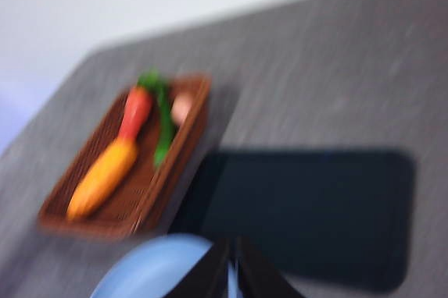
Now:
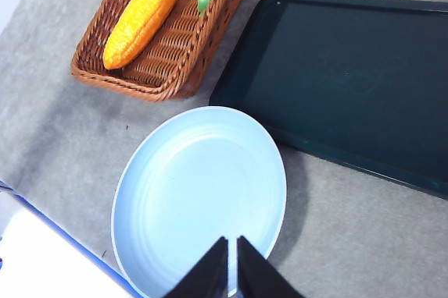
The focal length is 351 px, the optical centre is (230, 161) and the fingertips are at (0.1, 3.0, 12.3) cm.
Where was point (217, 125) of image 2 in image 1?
[177, 252]
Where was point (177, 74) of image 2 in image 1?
[137, 214]
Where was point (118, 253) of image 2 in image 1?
out of view
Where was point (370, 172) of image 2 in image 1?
[310, 280]
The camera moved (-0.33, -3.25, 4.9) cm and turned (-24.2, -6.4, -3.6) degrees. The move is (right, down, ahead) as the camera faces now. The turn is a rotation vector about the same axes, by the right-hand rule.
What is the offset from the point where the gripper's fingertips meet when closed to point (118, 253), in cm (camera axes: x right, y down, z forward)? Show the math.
Same point in image 1: out of view, so can't triangulate
Depth ≈ 35.4 cm
Right of the camera = (x - centre x) * depth / focal length = (118 - 230) * 35.4 / 351 = -11.3 cm
Down from the camera = (y - centre y) * depth / focal length = (253 - 161) * 35.4 / 351 = 9.3 cm
Offset = (right, down, depth) - fingertips = (-11.3, 9.3, 35.4) - (0.1, 3.0, 12.3) = (-11.4, 6.3, 23.1) cm
Is that point where the fingertips would close? no
